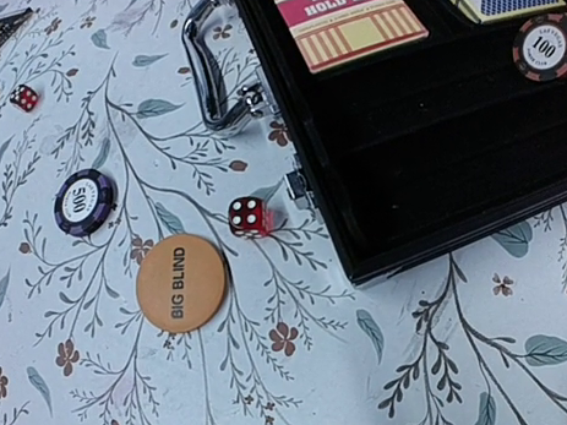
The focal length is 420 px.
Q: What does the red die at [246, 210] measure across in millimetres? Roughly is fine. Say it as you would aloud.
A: Seventeen millimetres.
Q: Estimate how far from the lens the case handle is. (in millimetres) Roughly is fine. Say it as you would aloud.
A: One hundred ninety-eight millimetres.
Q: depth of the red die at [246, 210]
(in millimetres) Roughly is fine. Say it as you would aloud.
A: One hundred eighty-six millimetres.
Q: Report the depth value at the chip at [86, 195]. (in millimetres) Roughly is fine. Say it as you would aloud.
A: Two hundred nine millimetres.
